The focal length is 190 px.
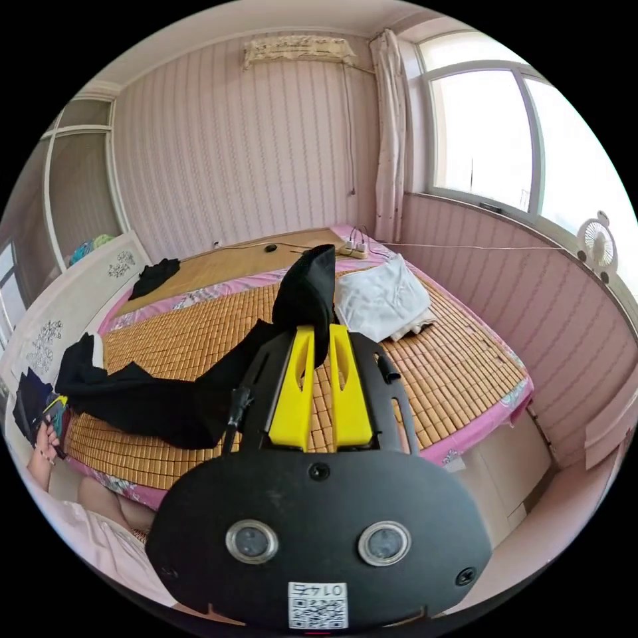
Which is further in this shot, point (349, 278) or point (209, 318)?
point (209, 318)

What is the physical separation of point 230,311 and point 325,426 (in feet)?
2.014

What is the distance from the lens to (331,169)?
1396 millimetres

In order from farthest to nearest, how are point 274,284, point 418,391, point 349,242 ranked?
point 349,242 > point 274,284 > point 418,391

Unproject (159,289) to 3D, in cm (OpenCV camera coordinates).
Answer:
(-120.1, -28.0, 109.2)

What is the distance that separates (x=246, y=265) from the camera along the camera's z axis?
1134 millimetres

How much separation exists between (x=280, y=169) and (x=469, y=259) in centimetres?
171.8

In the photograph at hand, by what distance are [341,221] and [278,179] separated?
75.7 centimetres

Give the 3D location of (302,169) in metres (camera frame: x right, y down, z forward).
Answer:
(-0.157, -1.433, 1.360)

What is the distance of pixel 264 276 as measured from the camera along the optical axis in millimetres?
970

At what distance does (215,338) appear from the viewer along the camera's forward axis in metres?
0.631

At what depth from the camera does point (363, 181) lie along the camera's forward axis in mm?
1511

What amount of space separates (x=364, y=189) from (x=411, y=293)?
1.625 m

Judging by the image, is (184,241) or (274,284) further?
(184,241)

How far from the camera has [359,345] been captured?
9.8 cm

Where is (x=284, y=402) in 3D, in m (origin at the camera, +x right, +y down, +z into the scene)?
(-0.014, 0.030, 0.071)

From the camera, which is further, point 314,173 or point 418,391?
point 314,173

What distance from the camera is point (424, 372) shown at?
45.0 centimetres

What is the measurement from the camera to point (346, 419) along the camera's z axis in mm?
65

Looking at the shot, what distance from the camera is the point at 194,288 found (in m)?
0.995

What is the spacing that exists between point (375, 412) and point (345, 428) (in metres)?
0.013

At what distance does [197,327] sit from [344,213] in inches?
68.12

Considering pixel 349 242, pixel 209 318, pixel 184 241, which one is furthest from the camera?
pixel 184 241
